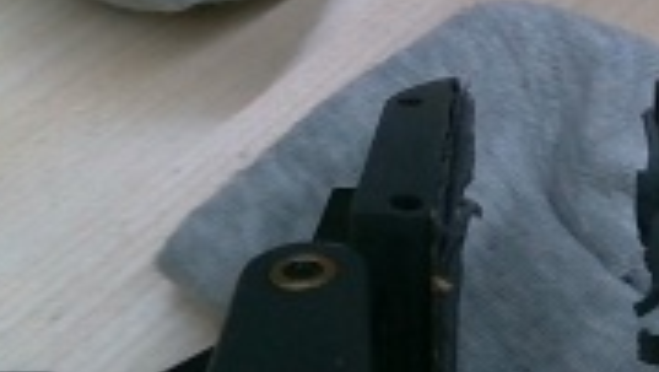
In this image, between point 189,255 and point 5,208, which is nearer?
point 189,255

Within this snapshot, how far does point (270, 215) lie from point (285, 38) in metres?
0.058

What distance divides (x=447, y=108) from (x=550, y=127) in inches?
1.52

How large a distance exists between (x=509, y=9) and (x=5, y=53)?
92 millimetres

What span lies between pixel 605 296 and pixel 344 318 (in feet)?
0.212

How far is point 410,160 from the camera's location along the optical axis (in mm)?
83

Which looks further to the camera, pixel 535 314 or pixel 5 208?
pixel 5 208

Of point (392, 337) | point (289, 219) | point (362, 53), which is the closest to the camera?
point (392, 337)

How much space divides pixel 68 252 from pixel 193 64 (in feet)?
0.131

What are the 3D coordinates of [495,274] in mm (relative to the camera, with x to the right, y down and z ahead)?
(24, 13, 114)

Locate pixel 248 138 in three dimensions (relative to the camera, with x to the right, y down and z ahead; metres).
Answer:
(-0.014, -0.009, 0.149)

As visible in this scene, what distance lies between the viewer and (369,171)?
3.21 inches

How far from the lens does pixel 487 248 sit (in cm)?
11.5

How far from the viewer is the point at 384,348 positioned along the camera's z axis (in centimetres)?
7.6

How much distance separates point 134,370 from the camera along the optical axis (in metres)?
0.132

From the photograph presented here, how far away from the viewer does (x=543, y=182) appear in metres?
0.120

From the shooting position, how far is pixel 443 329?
0.077 m

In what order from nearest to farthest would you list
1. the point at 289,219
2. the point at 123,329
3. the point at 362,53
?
the point at 289,219, the point at 123,329, the point at 362,53

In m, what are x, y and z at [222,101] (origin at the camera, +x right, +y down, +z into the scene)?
(-0.019, -0.016, 0.153)

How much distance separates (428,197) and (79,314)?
0.257 feet

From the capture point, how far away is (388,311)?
76 millimetres

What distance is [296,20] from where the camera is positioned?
0.161 m
